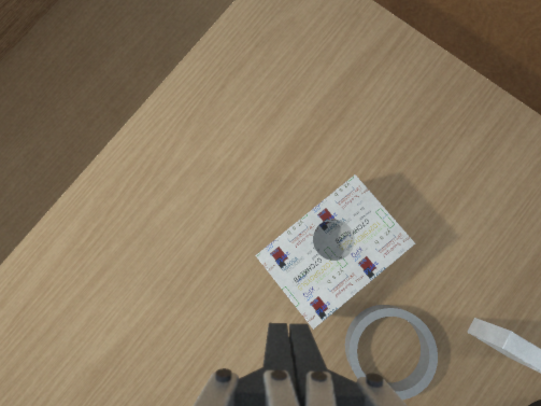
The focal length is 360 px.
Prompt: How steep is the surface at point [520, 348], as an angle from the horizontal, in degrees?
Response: 0

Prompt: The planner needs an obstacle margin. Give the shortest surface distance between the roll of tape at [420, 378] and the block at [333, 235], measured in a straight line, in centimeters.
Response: 4

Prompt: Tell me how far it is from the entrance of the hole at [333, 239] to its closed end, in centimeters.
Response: 4

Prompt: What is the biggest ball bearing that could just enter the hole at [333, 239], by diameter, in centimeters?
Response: 4

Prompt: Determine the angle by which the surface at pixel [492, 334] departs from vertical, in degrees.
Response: 0

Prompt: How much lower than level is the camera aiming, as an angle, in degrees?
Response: 83

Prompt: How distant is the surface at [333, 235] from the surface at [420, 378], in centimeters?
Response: 18

